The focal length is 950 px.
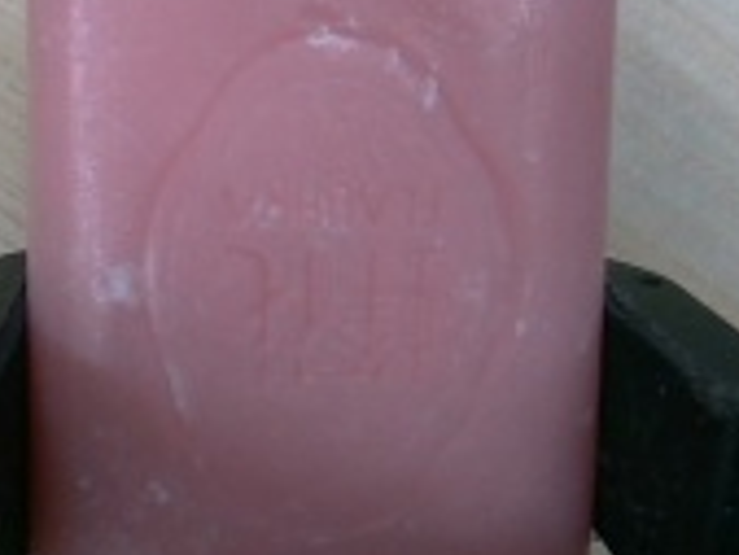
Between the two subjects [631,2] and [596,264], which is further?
[631,2]

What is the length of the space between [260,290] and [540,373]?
25 mm

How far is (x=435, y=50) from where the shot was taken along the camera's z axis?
7.9 cm

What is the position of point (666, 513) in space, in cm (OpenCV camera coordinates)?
(2.4, 1.9, 8.2)

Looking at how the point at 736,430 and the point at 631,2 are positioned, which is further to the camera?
the point at 631,2

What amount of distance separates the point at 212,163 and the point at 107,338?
0.017 m

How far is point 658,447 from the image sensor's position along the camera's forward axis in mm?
83

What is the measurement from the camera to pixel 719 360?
0.081 metres

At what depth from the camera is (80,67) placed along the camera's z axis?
0.075m

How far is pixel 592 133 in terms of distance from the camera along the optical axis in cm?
8.4

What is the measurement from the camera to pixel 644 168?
0.421 feet

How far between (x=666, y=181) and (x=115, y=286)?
7.9 cm

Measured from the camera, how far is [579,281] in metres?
0.086

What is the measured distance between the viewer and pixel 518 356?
0.085m

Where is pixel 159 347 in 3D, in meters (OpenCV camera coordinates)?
(-0.018, 0.006, 0.079)

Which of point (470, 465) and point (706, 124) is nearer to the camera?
point (470, 465)

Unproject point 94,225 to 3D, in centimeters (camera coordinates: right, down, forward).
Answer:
(-2.3, -0.4, 7.7)

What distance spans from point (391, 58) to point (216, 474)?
0.124ft

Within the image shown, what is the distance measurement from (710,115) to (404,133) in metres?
0.064

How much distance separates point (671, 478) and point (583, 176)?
1.00 inches

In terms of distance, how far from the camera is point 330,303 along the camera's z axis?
80 mm
